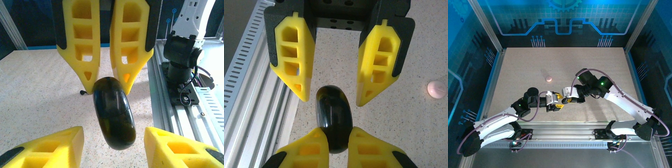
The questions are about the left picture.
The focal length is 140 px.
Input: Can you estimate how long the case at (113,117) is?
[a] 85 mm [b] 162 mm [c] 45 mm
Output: c
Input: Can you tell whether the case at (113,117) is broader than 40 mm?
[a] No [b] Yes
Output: a
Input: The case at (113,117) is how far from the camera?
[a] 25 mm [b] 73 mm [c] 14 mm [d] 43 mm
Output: b
